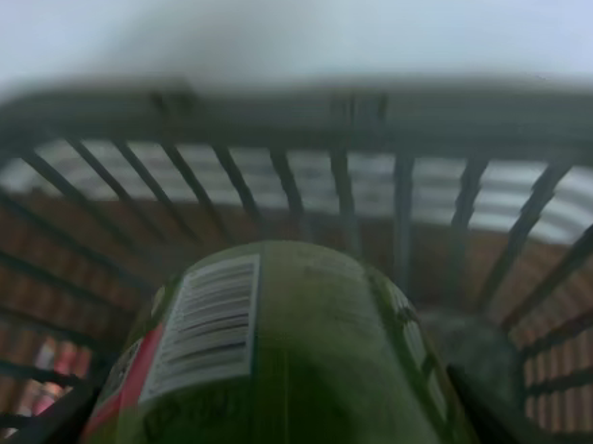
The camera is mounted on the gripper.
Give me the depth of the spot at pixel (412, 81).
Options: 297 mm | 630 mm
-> 297 mm
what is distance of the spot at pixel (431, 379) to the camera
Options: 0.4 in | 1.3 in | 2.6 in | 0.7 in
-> 2.6 in
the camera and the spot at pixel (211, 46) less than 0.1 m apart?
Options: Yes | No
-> No
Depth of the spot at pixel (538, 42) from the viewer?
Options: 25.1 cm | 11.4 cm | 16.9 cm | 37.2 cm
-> 25.1 cm
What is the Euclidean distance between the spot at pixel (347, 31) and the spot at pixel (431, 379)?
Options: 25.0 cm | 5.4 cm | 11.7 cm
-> 25.0 cm
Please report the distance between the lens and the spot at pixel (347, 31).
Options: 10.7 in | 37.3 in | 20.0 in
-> 10.7 in
